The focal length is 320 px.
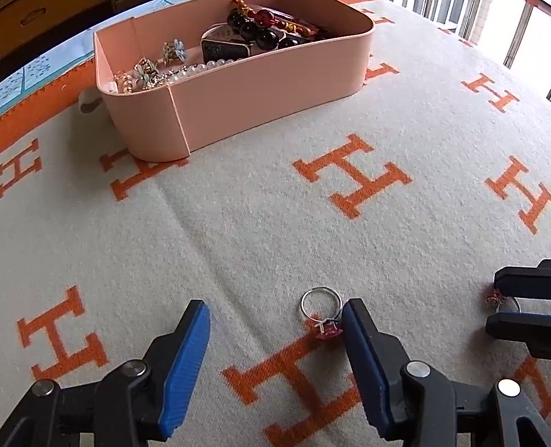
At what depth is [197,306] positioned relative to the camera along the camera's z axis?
11.3 cm

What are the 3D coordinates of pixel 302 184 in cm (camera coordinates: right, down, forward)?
(1.4, -2.0, 16.1)

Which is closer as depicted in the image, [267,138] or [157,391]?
[157,391]

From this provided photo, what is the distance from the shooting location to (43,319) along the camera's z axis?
125mm

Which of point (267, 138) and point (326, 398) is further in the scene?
point (267, 138)

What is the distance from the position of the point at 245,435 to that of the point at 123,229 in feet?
0.37

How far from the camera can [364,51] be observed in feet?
0.56

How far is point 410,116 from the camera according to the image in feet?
0.62

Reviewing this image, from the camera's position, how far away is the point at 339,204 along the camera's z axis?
154 millimetres

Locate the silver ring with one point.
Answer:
[321,311]

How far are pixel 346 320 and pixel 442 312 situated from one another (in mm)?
49

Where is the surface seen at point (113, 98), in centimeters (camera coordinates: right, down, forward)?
(-7.9, -6.2, 13.4)

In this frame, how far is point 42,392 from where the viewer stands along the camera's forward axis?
0.195 feet

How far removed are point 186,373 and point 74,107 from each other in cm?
23.3

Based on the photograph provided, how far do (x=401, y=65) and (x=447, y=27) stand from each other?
1.79 meters

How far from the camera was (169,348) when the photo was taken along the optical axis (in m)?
0.09

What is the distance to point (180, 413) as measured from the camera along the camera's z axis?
0.07 m

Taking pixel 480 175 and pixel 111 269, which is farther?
pixel 480 175
